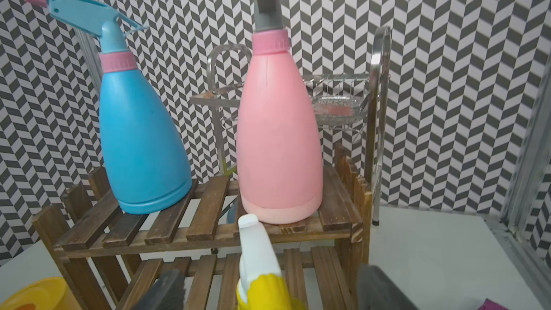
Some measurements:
Q: If a robot that mixes up left and right were told to grab the one on the right in this view, which of the blue spray bottle at (145, 157) or the round pink plastic spray bottle at (277, 137) would it grab?
A: The blue spray bottle
Q: Sliding the round pink plastic spray bottle at (277, 137) toward the blue spray bottle at (145, 157)? Push it right or left, as the camera sees it?
A: Left
